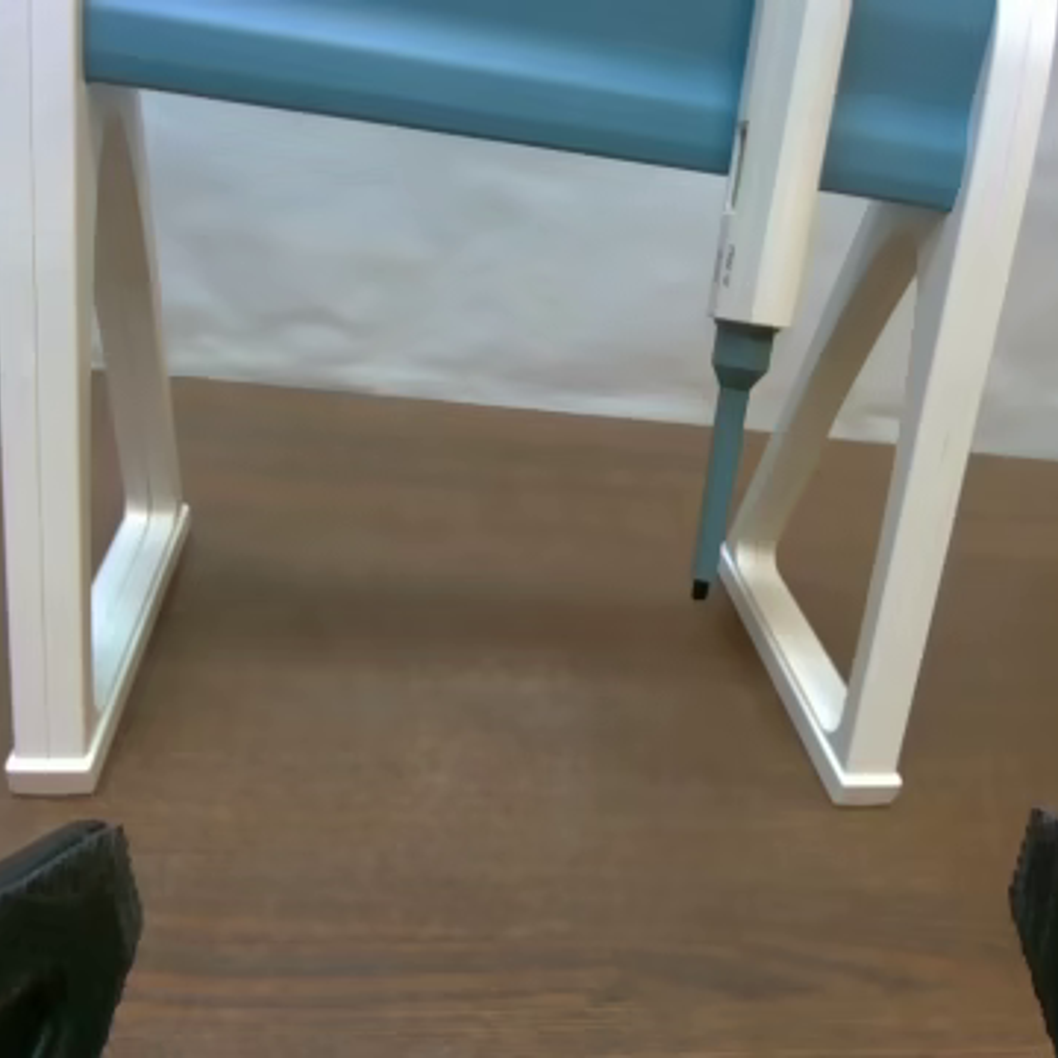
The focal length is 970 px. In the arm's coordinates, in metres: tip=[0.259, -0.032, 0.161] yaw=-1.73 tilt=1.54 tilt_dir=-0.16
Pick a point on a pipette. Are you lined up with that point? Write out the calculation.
Pipette: pixel (777, 177)
Where the gripper would land if it went straight down: below the image
Error right in the image: about 0.046 m
Error up in the image: about 0.212 m
Image right, in the arm's axes = (cos(yaw), sin(yaw)) = (cos(-1.73), sin(-1.73)) = (-0.159, -0.987)
Image up, in the arm's axes = (-sin(yaw), cos(yaw)) = (0.987, -0.159)
Move = error right * image right + error up * image up = 0.046 * (-0.159, -0.987) + 0.212 * (0.987, -0.159) = (0.202, -0.079) m
Goal = tip + move = (0.259, -0.032) + (0.202, -0.079) = (0.461, -0.111) m
Length of the move = sqrt(0.202^2 + (-0.079)^2) = 0.217 m
Lined up (within 0.02 m)? 0.217 >= 0.02, so no
